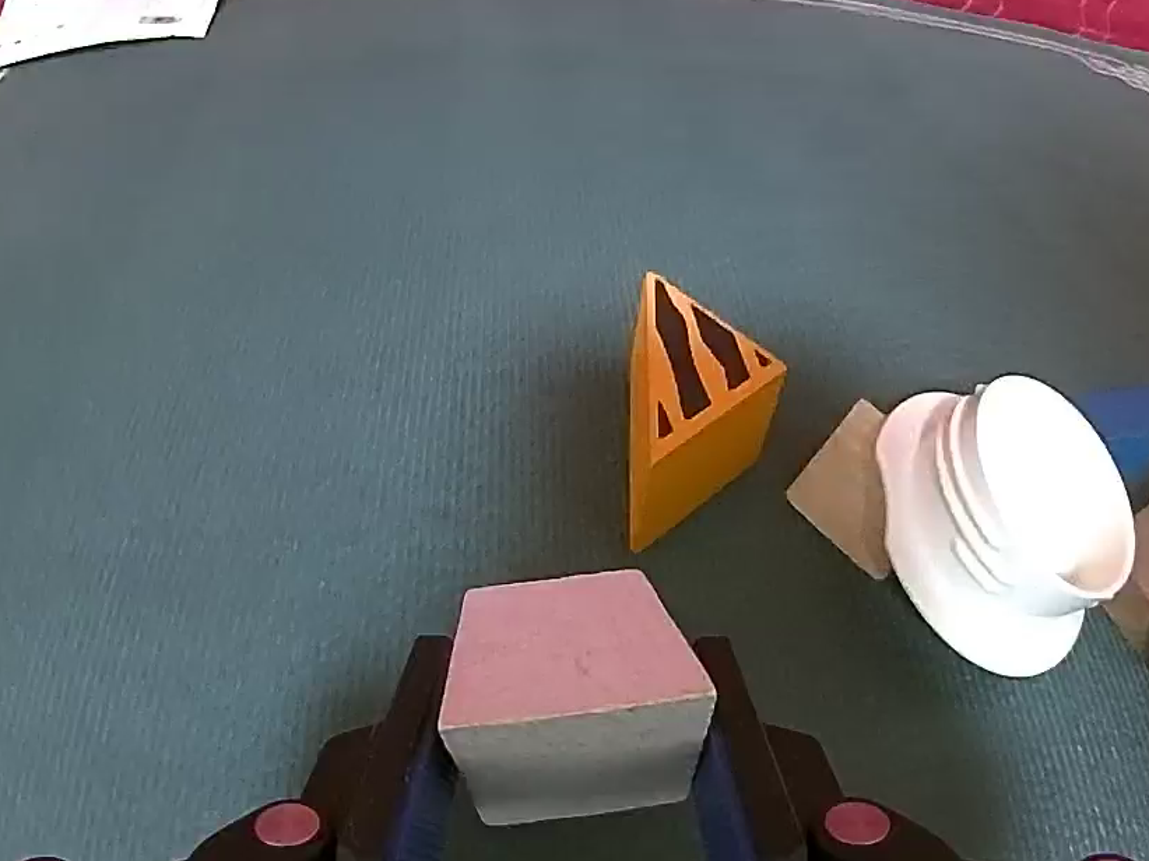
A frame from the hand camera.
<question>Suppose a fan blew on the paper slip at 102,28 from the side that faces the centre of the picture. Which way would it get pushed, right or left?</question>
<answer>left</answer>
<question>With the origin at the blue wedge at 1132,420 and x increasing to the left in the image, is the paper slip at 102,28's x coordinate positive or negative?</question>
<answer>positive</answer>
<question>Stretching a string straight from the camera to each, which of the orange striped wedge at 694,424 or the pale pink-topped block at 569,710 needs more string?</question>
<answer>the orange striped wedge</answer>
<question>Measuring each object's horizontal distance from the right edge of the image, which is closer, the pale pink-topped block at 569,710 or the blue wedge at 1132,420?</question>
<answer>the blue wedge</answer>
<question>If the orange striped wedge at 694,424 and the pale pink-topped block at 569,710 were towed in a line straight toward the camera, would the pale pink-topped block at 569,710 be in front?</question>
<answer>yes</answer>
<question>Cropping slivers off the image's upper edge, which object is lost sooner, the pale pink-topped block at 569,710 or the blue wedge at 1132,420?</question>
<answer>the blue wedge</answer>
